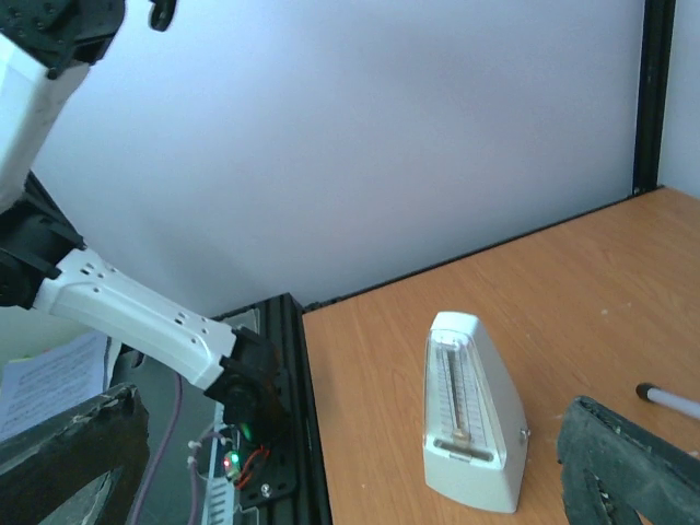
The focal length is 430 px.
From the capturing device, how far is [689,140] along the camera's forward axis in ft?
2.337

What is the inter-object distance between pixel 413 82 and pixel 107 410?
2.269 ft

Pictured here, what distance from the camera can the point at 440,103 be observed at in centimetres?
70.4

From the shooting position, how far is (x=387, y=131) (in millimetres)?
713

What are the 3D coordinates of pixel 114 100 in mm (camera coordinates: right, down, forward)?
(-342, -233, 616)

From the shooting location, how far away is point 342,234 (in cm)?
79.2

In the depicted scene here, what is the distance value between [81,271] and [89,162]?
32.2 centimetres

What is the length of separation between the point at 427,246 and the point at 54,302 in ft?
2.019

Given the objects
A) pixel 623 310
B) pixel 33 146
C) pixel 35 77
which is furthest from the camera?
pixel 623 310

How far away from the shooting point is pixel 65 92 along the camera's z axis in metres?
0.331

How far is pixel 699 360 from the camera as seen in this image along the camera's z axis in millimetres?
482

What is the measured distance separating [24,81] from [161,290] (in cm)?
52.3

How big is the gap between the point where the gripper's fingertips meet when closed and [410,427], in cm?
46.2

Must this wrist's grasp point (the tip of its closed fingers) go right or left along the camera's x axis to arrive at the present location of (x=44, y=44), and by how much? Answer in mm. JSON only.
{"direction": "left", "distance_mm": 212}

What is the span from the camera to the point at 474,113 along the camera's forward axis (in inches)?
28.40

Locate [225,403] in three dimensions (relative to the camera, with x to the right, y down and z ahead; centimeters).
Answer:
(-14.0, 16.2, 48.4)

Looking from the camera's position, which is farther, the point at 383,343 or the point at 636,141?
the point at 636,141

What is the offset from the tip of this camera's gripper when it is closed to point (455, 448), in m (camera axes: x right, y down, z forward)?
(0.101, 0.149, 0.314)

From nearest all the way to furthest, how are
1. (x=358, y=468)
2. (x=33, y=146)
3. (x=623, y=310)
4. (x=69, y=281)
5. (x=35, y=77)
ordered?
1. (x=35, y=77)
2. (x=33, y=146)
3. (x=69, y=281)
4. (x=358, y=468)
5. (x=623, y=310)

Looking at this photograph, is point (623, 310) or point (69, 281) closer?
point (69, 281)

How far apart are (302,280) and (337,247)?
0.095 m

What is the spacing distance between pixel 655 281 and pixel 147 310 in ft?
2.162

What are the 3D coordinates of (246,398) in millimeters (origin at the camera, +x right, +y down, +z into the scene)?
(-115, 155, 479)

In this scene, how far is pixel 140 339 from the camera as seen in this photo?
0.442 m

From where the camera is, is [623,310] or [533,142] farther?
[533,142]

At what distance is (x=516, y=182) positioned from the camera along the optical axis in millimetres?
798

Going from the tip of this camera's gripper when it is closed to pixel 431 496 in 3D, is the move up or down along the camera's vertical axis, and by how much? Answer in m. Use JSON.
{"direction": "down", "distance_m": 0.215}
